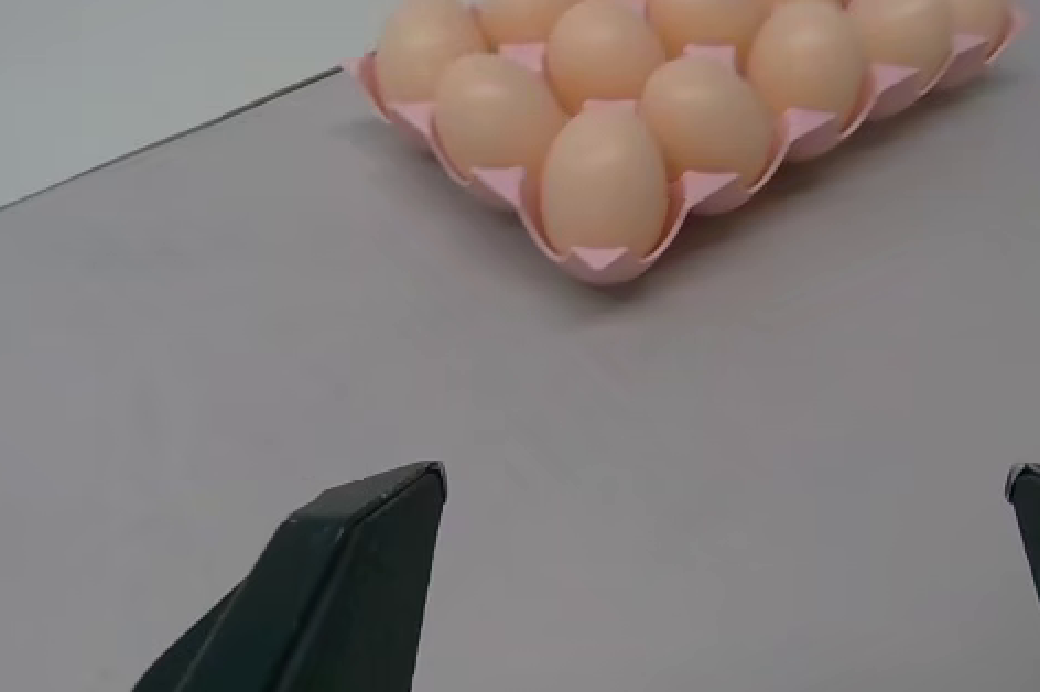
1. need width of the egg at column 604, row 186
[A] 0.022 m
[B] 0.037 m
[C] 0.065 m
B
